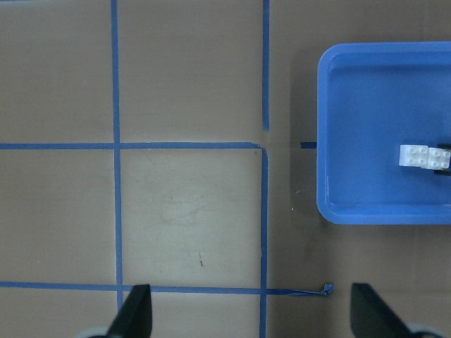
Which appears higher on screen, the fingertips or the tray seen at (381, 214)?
the tray seen at (381, 214)

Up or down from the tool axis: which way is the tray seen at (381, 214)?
down

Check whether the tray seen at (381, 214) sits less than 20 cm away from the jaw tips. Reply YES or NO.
NO

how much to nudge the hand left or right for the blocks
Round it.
28 cm right

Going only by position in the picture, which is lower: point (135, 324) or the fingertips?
point (135, 324)

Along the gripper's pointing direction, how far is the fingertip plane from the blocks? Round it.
34 cm

